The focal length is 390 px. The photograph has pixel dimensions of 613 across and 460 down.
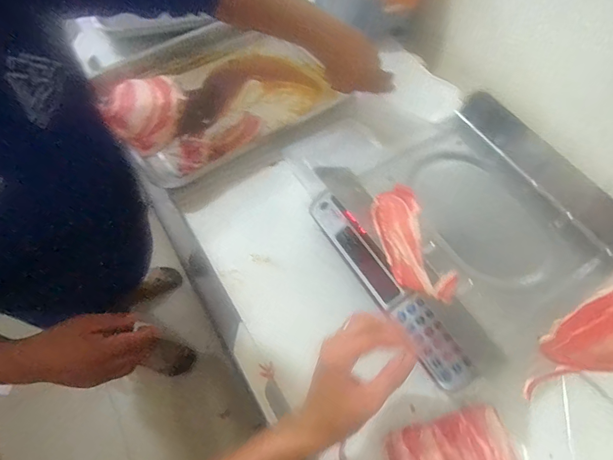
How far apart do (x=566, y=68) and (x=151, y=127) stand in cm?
78.7

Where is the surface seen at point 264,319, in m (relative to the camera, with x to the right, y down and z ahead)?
(-0.065, 0.139, 0.609)

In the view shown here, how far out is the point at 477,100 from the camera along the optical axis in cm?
68.5

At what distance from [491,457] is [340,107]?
59.9 centimetres

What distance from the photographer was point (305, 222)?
68.8 cm

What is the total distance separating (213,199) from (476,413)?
1.748ft

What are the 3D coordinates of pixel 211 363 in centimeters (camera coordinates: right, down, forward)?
(-37.3, 52.1, 152.9)

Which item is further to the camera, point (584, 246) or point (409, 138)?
point (409, 138)

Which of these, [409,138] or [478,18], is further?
[478,18]

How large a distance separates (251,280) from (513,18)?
2.353 ft

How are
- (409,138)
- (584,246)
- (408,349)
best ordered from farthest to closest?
(409,138) > (584,246) > (408,349)

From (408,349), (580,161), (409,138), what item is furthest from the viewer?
(580,161)

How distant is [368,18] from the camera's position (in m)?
0.868

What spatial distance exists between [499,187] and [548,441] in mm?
376

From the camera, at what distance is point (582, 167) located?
78.5 cm

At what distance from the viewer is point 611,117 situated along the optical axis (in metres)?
0.709

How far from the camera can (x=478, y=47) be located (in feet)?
2.835

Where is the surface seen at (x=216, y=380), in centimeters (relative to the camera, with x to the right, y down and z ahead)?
(-35.1, 58.7, 152.8)

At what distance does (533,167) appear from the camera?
634 millimetres

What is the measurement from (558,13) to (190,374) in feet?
4.996

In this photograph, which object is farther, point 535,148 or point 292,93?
point 292,93

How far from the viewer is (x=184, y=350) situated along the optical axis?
1.476 m

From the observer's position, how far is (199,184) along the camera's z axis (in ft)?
2.290
